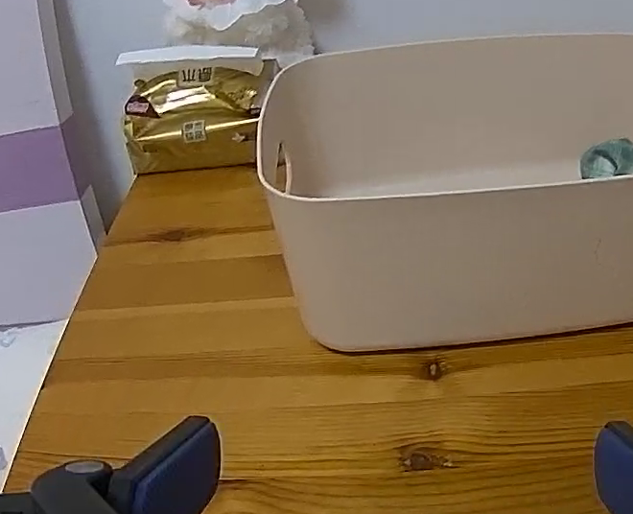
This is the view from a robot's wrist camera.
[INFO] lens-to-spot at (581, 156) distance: 20.8 in.
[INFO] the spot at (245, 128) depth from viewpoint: 23.9 in.
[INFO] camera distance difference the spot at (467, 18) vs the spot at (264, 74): 5.2 in.
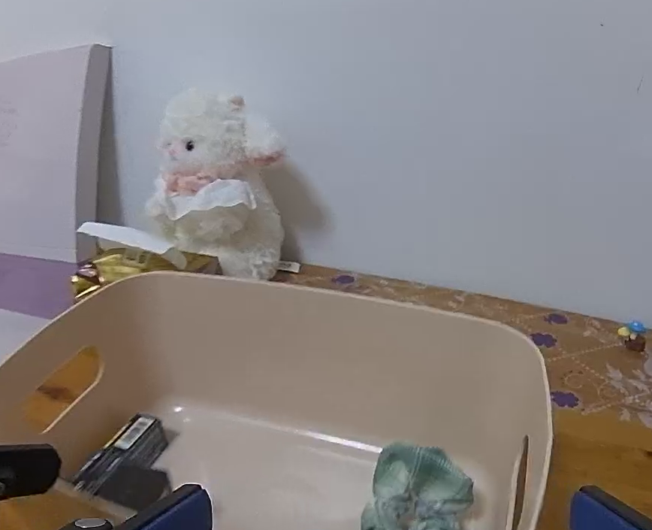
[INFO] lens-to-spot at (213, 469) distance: 14.6 in.
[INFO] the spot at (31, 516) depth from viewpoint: 8.5 in.
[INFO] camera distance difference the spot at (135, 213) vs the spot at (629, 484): 17.1 in.
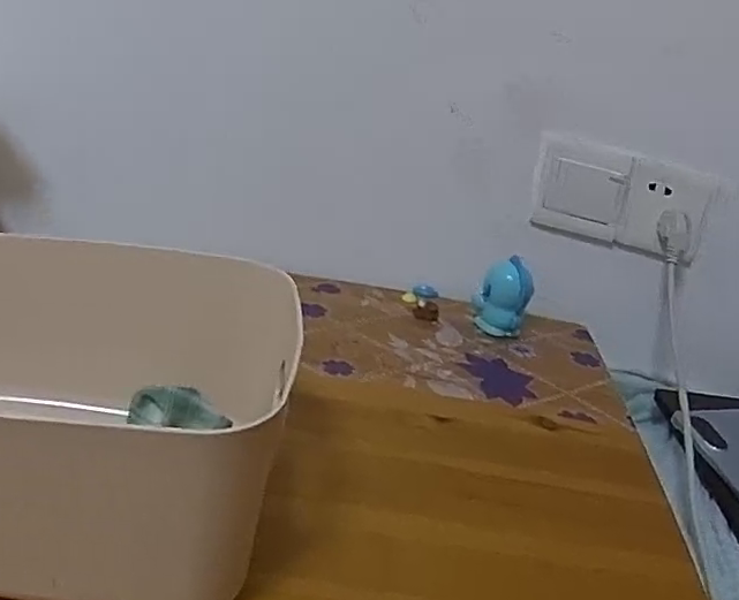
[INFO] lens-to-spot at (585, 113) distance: 30.4 in.
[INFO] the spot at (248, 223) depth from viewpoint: 31.7 in.
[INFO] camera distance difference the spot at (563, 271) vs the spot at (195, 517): 19.1 in.
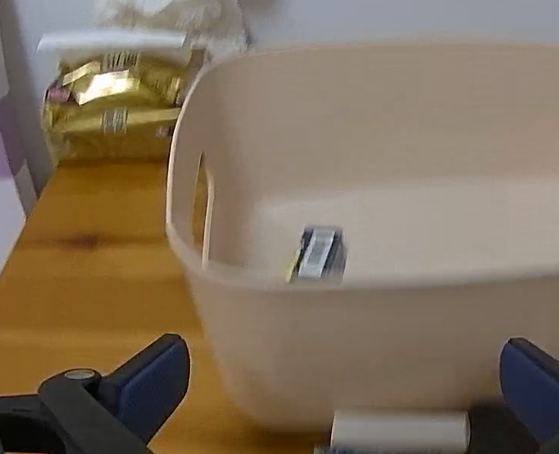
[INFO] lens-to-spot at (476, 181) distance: 15.4 in.
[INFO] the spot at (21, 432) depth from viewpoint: 3.6 in.
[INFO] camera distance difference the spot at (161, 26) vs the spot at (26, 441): 15.3 in.
